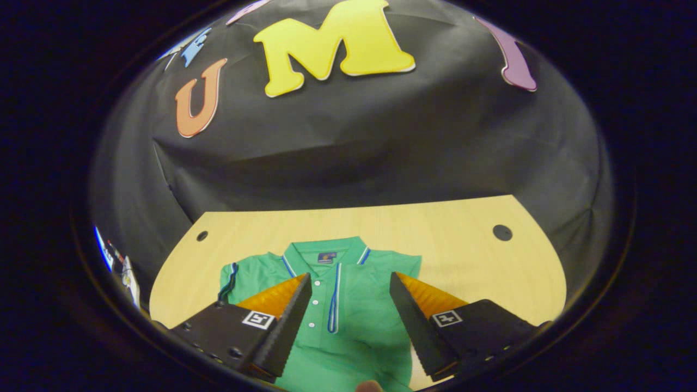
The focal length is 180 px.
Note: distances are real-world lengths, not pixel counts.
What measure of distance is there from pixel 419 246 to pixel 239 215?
54.2cm

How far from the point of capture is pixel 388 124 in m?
0.33

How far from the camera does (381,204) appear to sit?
477 millimetres

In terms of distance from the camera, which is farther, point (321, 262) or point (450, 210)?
point (450, 210)

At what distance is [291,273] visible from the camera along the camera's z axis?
0.28 meters

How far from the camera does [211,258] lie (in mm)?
328

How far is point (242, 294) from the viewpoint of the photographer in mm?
237

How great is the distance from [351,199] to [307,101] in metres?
0.31

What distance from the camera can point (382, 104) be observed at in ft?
0.98

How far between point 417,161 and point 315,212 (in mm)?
301

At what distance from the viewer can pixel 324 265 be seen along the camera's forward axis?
0.968ft

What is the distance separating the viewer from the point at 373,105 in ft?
1.00

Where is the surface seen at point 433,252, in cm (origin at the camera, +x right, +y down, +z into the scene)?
(16.0, 11.2, 29.0)

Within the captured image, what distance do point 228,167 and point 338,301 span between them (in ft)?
1.76

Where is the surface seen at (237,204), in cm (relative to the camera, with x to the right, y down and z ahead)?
(-44.0, 1.6, 57.7)

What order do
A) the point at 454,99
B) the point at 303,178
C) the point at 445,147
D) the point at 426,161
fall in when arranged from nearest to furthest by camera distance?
1. the point at 454,99
2. the point at 445,147
3. the point at 426,161
4. the point at 303,178

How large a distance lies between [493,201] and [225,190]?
89.9cm

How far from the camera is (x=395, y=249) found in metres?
0.32

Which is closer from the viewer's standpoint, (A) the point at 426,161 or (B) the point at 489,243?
(B) the point at 489,243

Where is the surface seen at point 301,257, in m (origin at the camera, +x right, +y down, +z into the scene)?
(-0.093, 0.125, 0.316)

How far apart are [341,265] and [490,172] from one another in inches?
17.77

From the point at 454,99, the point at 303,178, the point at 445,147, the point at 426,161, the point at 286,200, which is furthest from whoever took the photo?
the point at 286,200
